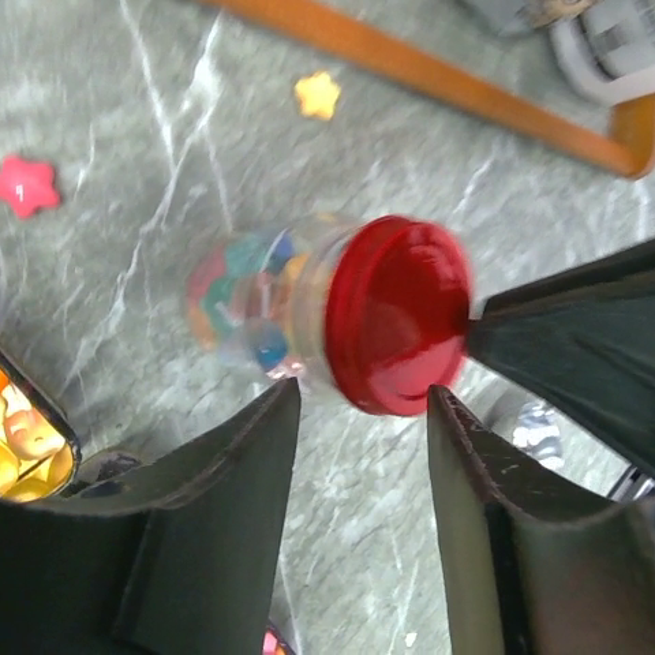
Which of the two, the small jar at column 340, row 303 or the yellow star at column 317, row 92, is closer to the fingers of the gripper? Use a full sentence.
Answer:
Relative to the fingertips, the closer of the small jar at column 340, row 303 and the yellow star at column 317, row 92 is the small jar.
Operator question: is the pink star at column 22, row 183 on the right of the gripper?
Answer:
no
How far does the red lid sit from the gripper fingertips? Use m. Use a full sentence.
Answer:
The Euclidean distance from the gripper fingertips to the red lid is 0.032 m.
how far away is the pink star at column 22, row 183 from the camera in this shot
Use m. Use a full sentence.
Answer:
The pink star at column 22, row 183 has a depth from the camera of 0.210 m.
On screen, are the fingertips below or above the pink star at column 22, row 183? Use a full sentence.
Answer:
In the photo, the fingertips are below the pink star at column 22, row 183.
